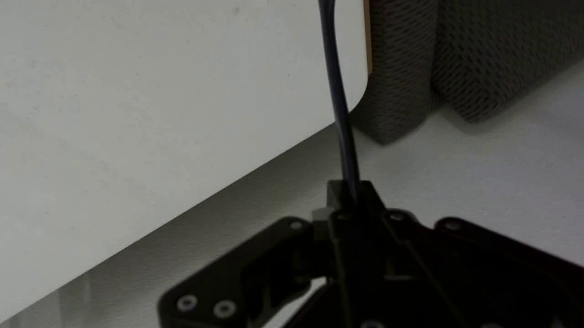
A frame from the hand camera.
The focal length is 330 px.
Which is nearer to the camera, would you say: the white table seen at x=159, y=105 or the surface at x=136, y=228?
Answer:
white table seen at x=159, y=105
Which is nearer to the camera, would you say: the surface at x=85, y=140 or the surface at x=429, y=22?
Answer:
surface at x=85, y=140
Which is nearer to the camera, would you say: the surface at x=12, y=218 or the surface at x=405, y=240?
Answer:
surface at x=405, y=240
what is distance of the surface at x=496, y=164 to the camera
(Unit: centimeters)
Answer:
65.5
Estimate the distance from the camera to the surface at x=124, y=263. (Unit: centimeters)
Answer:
66.0
